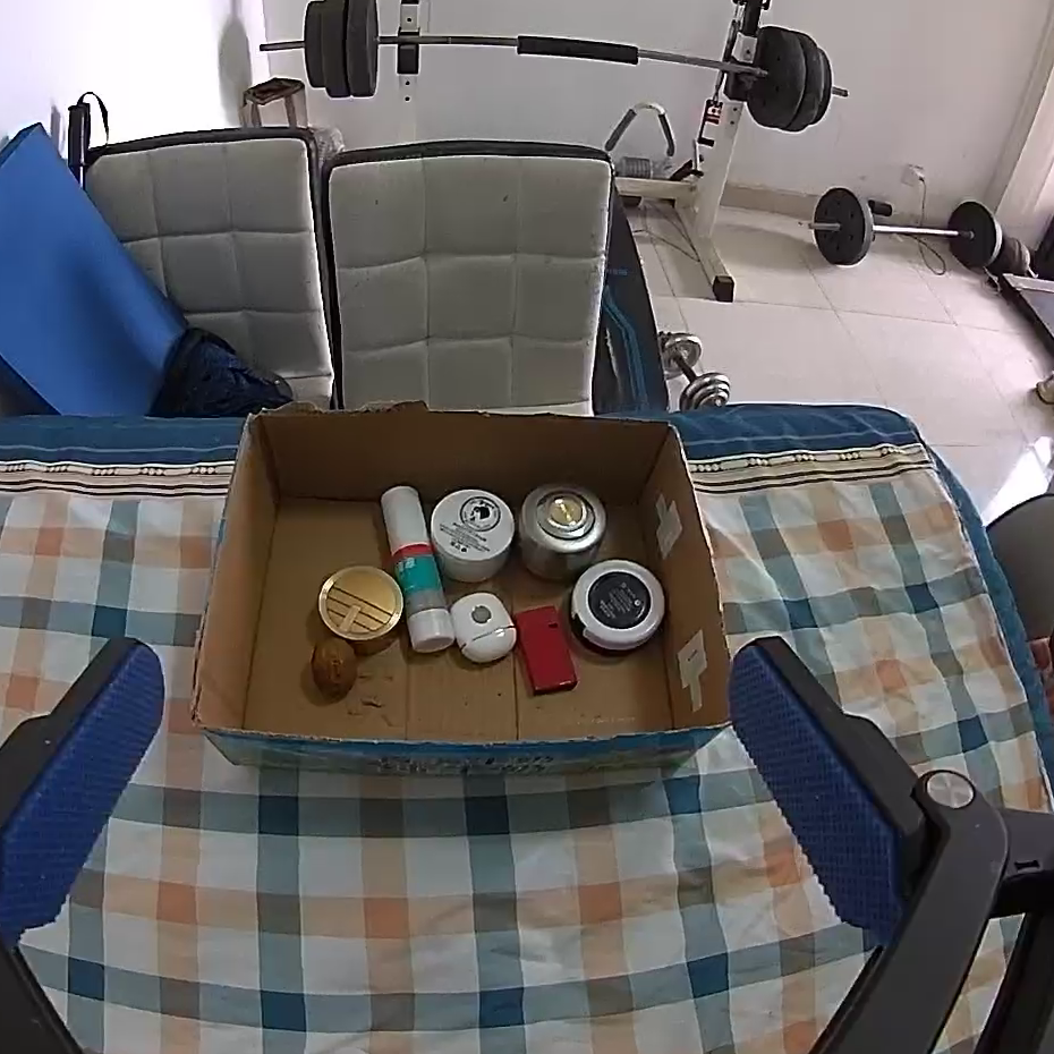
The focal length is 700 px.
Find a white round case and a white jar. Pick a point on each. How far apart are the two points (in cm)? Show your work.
White round case: pixel (483, 629), depth ≈ 50.9 cm
White jar: pixel (474, 534), depth ≈ 54.1 cm
Gap in the image plane ≈ 6.9 cm
Depth gap = 54.1 - 50.9 = 3.2 cm
Straight-line distance = sqrt(gap in the image plane^2 + depth gap^2) = sqrt(6.9^2 + 3.2^2) = 7.6 cm
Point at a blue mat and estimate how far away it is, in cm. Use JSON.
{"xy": [28, 279], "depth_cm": 74.8}
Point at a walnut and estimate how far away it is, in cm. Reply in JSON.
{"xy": [332, 665], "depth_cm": 46.9}
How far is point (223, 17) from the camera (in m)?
1.548
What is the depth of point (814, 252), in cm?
224.8
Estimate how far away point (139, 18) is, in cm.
107.5
